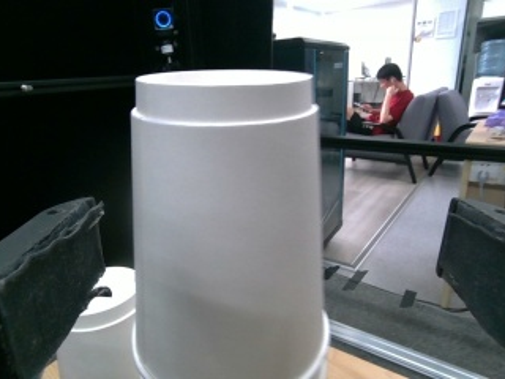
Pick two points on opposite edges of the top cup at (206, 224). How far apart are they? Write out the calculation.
Physical span ≈ 6.6 cm
Edges: (134, 224), (321, 224)
Span in pixels = 321 - 134 = 187 px
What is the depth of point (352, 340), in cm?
110.4
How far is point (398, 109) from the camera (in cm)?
308.6
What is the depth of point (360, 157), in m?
3.255
